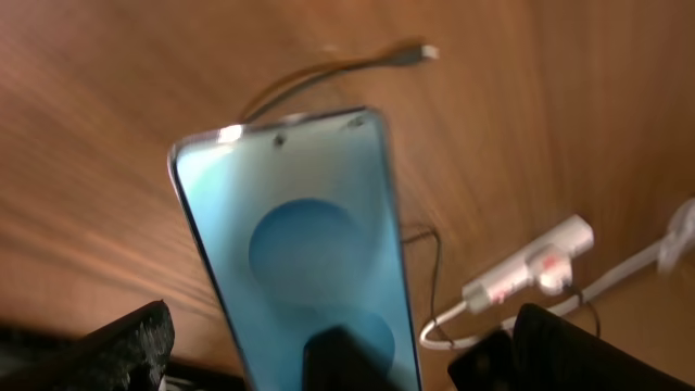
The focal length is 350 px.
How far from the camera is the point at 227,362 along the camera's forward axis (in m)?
0.46

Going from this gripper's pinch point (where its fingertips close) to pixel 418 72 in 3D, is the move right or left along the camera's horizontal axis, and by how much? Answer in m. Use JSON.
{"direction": "right", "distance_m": 0.056}

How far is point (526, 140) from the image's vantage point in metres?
0.37

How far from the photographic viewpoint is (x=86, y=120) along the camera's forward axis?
22.3 cm

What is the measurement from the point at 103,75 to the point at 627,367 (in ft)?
0.88

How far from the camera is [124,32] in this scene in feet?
0.66

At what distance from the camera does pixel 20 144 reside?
0.22m

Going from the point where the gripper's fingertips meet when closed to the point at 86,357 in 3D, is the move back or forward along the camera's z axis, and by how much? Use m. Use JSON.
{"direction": "back", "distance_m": 0.032}

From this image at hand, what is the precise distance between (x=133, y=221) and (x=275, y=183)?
22.4 centimetres

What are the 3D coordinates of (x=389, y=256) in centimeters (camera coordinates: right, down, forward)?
(1.5, 2.3, 13.2)

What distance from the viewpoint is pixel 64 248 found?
0.28 m

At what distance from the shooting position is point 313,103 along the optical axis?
10.46 inches

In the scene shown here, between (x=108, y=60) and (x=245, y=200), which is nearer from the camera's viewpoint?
(x=245, y=200)

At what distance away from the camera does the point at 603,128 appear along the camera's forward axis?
0.40 metres

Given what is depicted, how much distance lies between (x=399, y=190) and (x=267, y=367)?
24.5 centimetres

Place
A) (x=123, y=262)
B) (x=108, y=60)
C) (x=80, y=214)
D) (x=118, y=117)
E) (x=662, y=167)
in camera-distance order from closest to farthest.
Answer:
1. (x=108, y=60)
2. (x=118, y=117)
3. (x=80, y=214)
4. (x=123, y=262)
5. (x=662, y=167)

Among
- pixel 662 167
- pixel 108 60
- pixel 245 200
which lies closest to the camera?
pixel 245 200

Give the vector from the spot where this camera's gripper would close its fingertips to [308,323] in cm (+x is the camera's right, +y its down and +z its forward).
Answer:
(-1.4, 1.4, 3.8)

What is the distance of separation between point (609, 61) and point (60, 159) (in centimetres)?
46.8

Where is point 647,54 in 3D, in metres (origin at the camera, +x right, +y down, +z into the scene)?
(0.297, -0.140, 0.345)

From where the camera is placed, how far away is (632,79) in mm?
362

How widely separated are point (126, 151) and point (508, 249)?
0.48 metres

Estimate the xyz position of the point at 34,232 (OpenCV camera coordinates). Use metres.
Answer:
(-0.235, 0.027, 0.260)

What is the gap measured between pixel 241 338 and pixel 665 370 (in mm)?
893

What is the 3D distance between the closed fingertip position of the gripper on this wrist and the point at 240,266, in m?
0.04

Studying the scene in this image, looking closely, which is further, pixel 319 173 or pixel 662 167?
pixel 662 167

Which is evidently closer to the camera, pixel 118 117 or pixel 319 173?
pixel 319 173
